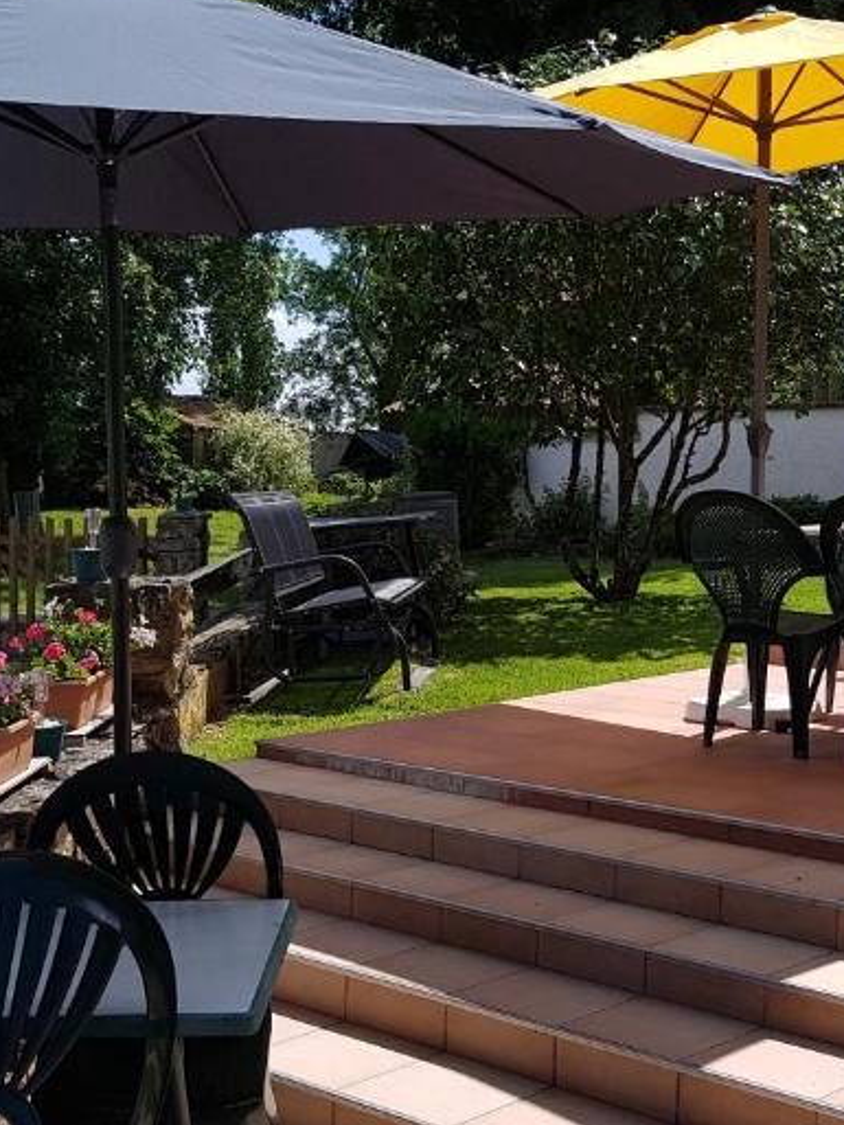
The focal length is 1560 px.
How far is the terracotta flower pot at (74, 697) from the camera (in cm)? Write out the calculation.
Edge pixels: (44, 700), (111, 700)
True span: about 26.8 cm
Span in the image = 111 - 44 = 67 px
Distance = focal length * true span / span in the image = 1560 * 26.8 / 67 = 624.0 cm
